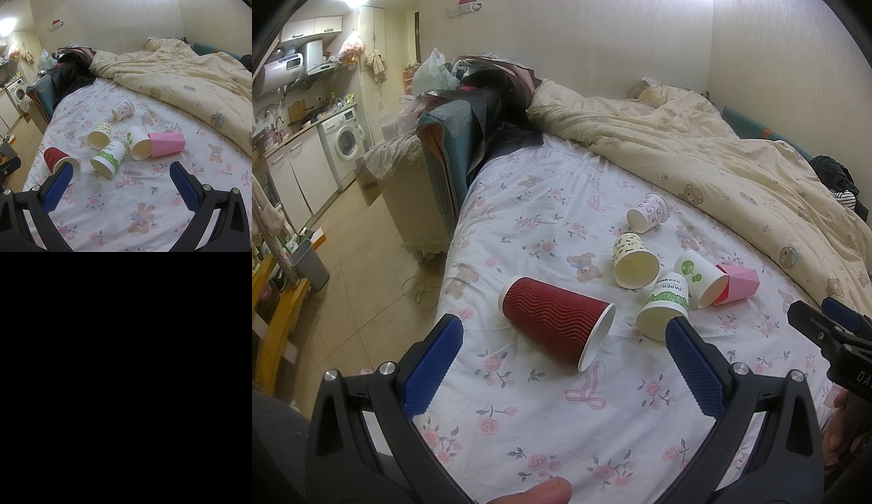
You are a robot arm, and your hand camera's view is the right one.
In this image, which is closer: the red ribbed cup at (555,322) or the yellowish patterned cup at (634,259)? Closer: the red ribbed cup
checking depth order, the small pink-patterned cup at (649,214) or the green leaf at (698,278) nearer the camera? The green leaf is nearer.
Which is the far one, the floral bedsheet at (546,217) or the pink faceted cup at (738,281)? I think the floral bedsheet.
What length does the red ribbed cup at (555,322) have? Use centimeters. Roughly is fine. Roughly 14 cm.
